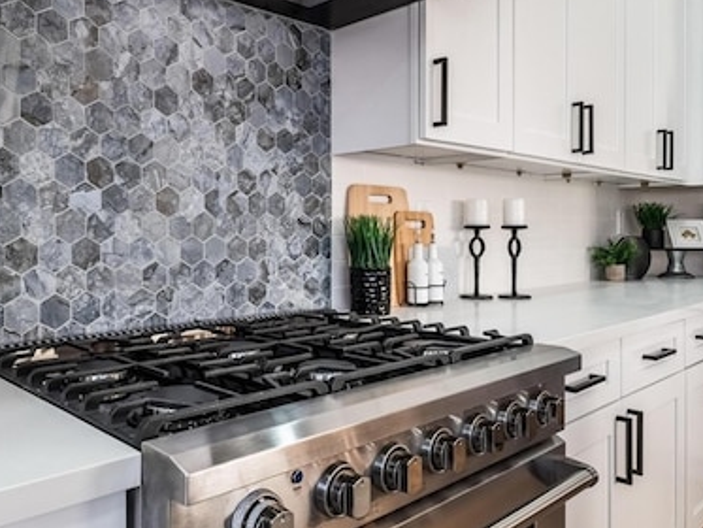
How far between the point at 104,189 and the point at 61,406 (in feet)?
2.04

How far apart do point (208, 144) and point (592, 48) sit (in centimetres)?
152

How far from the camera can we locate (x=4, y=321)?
46.8 inches

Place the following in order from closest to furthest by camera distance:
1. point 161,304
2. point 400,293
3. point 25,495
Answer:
point 25,495
point 161,304
point 400,293

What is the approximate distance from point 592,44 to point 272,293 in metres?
1.51

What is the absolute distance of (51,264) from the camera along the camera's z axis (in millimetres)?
1252

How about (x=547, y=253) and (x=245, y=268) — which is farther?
(x=547, y=253)

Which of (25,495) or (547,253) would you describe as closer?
(25,495)

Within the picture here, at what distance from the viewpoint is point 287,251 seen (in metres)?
1.73

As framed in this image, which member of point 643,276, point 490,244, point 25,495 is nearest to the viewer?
point 25,495

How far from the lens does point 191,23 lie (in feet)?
4.88

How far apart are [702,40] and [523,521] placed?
282cm

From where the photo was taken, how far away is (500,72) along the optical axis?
1.88 metres

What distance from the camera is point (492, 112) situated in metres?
1.86

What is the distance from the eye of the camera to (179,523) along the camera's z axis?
68cm

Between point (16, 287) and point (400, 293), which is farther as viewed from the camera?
point (400, 293)

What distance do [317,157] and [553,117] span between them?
84cm

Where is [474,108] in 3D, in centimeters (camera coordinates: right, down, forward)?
(33, -43, 178)

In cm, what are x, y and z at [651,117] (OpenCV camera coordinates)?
(124, -62, 279)

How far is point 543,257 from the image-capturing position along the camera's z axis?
2763 millimetres

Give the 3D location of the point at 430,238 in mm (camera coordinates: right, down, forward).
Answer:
(256, -88, 2146)

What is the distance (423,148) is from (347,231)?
1.06 ft

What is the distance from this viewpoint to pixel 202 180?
1.52 m
